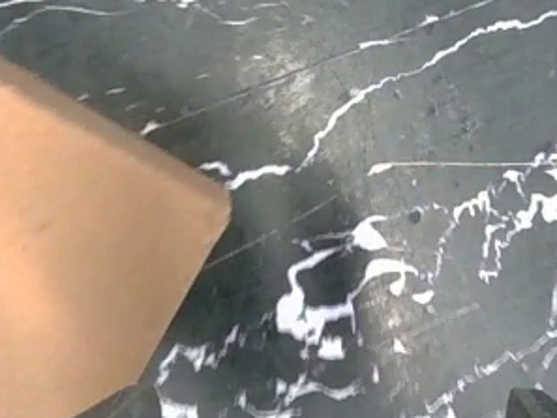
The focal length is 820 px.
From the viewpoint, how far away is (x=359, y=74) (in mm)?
228

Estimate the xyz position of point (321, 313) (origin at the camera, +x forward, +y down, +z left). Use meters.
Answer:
(0.234, 0.030, -0.013)

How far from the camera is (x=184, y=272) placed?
16.8 cm

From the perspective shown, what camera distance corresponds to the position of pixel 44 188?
165 millimetres

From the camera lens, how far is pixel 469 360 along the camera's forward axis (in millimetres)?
238

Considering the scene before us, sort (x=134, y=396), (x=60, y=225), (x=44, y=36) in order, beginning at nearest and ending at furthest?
(x=134, y=396) → (x=60, y=225) → (x=44, y=36)

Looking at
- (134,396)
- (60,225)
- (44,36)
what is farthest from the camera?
(44,36)

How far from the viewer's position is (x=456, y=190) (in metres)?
0.233

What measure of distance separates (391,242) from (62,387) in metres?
0.103

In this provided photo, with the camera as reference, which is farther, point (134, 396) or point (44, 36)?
point (44, 36)

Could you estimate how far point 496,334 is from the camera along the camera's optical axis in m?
0.238

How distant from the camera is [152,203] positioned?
166 millimetres

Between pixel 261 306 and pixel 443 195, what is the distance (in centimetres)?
6.1

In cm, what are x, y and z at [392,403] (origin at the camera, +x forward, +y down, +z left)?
(23.7, 5.8, -3.4)

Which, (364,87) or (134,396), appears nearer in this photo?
(134,396)

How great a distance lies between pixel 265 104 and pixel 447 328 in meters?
0.083

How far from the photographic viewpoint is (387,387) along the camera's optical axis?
0.777ft

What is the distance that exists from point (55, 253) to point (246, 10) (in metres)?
0.092

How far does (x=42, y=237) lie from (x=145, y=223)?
20mm

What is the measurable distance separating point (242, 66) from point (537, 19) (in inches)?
3.29

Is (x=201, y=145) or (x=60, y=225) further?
(x=201, y=145)

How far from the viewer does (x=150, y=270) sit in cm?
16.8

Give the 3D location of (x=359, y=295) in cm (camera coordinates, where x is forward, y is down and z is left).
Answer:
(23.4, 2.5, -2.4)
